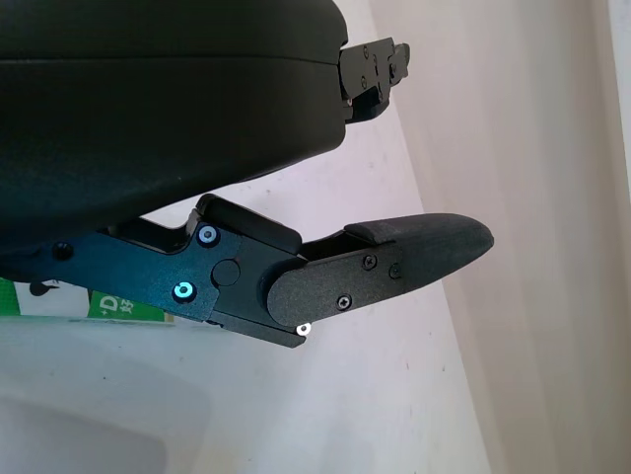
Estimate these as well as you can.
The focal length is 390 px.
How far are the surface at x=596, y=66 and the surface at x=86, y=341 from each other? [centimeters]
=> 57.5 cm
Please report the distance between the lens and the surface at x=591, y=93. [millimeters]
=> 466 mm
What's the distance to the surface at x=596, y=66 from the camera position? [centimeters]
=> 45.5 cm
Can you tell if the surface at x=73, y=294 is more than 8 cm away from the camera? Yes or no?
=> yes
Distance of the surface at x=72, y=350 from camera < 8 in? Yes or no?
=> yes
